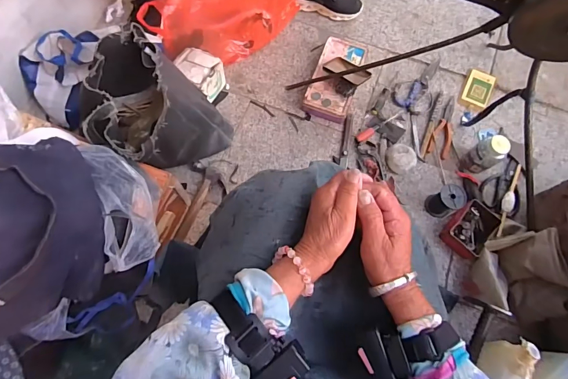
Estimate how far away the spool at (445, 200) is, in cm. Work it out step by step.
Endpoints: (427, 213), (463, 189)
Physical size ≈ 10.0 cm
Apparent size = √((463 - 427)² + (213 - 189)²) = 43 px
Focal length ≈ 370 px
Depth = focal length · physical size / apparent size = 370 · 10.0 / 43 = 86.0 cm
